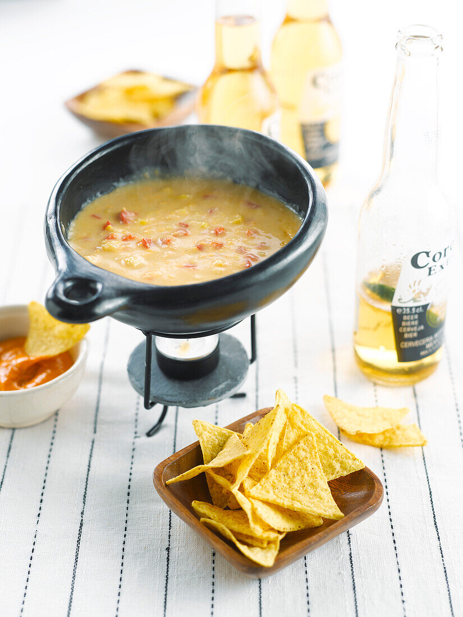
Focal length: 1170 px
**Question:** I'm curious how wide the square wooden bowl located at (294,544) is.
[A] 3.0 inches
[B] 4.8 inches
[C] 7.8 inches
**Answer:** B

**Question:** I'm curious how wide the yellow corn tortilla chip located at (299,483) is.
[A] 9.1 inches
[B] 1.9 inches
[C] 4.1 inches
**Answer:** B

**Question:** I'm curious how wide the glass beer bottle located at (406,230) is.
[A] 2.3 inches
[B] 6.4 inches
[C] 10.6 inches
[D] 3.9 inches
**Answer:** A

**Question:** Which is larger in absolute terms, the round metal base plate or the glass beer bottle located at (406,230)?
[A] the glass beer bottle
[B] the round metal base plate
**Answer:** A

